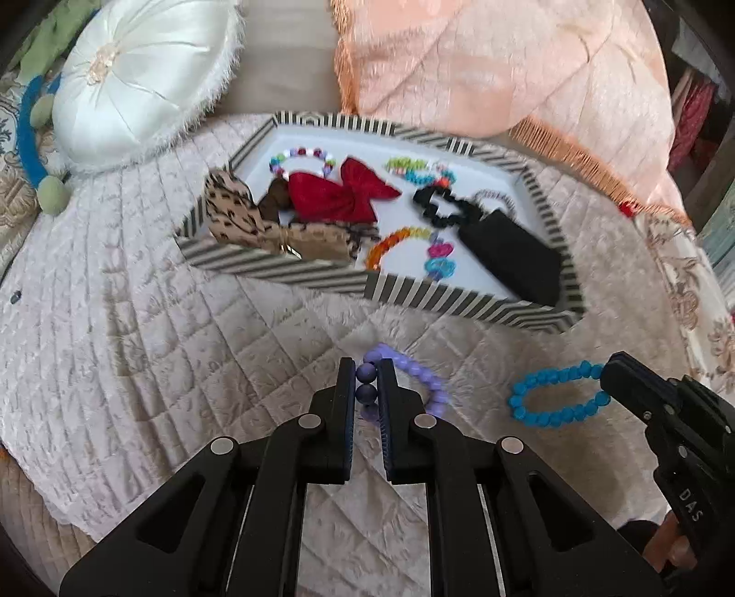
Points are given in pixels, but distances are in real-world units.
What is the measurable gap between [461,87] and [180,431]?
1.705ft

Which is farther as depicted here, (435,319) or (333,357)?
(435,319)

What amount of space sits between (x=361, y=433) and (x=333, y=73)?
48.8 cm

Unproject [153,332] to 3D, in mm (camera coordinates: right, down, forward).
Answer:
(-158, 23, 170)

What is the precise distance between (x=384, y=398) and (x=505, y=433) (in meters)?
0.13

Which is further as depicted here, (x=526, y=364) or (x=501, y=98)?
(x=501, y=98)

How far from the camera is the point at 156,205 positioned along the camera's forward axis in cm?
23.7

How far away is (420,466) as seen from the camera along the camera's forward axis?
66mm

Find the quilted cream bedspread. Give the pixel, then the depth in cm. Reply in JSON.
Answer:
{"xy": [161, 368], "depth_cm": 15.7}

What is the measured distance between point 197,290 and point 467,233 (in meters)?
0.23

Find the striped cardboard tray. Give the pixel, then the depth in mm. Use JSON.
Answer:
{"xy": [285, 271], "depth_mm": 187}

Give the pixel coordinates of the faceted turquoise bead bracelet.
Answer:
(551, 395)

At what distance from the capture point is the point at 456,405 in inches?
6.73

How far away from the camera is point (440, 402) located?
171 millimetres

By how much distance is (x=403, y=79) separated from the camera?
322 millimetres

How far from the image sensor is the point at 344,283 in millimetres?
189

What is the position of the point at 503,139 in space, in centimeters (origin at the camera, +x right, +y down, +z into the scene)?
(23.7, -27.5, 38.4)

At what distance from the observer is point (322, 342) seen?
18.4 centimetres

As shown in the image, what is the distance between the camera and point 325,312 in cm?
19.7

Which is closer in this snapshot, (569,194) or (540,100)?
(540,100)
